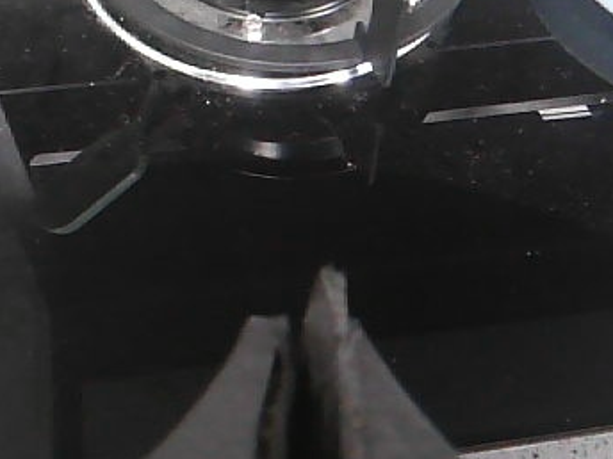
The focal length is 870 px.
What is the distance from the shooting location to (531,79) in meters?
0.366

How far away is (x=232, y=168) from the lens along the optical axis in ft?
1.108

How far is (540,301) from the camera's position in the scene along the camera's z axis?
313 millimetres

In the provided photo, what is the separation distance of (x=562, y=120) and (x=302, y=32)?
0.113 m

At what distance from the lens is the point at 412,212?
0.330 metres

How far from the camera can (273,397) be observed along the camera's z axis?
0.323 feet

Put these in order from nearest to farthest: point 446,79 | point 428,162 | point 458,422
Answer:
point 458,422
point 428,162
point 446,79

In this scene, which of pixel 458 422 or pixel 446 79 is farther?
pixel 446 79

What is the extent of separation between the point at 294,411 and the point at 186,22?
27.0cm

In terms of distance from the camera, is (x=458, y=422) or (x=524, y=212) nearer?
(x=458, y=422)

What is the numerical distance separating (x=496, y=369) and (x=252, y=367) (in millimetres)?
208

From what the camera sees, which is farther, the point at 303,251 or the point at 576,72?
the point at 576,72

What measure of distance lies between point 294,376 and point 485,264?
0.212 m

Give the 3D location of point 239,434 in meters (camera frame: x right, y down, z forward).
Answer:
(-0.006, 0.020, 0.086)

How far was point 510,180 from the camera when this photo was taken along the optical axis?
0.339 metres

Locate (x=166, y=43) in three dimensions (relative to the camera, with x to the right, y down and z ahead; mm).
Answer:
(-58, -77, 357)

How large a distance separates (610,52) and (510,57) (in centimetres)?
4.4

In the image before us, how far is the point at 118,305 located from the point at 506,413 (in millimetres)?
137

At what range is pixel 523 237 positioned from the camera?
32.6 centimetres

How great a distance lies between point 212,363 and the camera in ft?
0.974

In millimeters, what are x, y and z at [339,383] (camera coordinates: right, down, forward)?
(4, 17, 97)

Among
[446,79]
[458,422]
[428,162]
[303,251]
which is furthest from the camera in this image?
[446,79]

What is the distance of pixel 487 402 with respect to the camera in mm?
293
